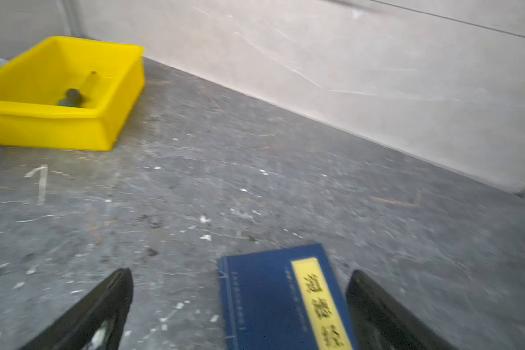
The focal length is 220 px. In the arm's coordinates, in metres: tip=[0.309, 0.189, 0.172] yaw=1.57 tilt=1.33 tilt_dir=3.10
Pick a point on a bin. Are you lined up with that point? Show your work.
Bin: at (49, 128)
Going straight down, the gripper lands: below the picture
Offset right in the picture ≈ -0.252 m
Offset up in the picture ≈ 0.216 m
Picture right, in the arm's axes = (cos(yaw), sin(yaw)) = (cos(1.57), sin(1.57)) = (0.001, 1.000)
Picture up, in the arm's axes = (-sin(yaw), cos(yaw)) = (-1.000, 0.001)
Move = offset right × picture right + offset up × picture up = -0.252 × (0.001, 1.000) + 0.216 × (-1.000, 0.001) = (-0.216, -0.252) m
Target = tip + move = (0.309, 0.189) + (-0.216, -0.252) = (0.093, -0.063) m
Distance to move = √((-0.216)² + (-0.252)²) = 0.332 m
Lined up (within 0.02 m)? 0.332 ≥ 0.02, so no
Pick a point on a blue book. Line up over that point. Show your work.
Blue book: at (279, 297)
Going straight down, the gripper lands: below the picture
Offset right in the picture ≈ 0.061 m
Offset up in the picture ≈ 0.042 m
Picture right, in the arm's axes = (cos(yaw), sin(yaw)) = (cos(1.57), sin(1.57)) = (0.001, 1.000)
Picture up, in the arm's axes = (-sin(yaw), cos(yaw)) = (-1.000, 0.001)
Move = offset right × picture right + offset up × picture up = 0.061 × (0.001, 1.000) + 0.042 × (-1.000, 0.001) = (-0.042, 0.061) m
Target = tip + move = (0.309, 0.189) + (-0.042, 0.061) = (0.267, 0.250) m
Distance to move = √((-0.042)² + 0.061²) = 0.074 m
Lined up before the move (within 0.02 m)? 0.074 ≥ 0.02, so no
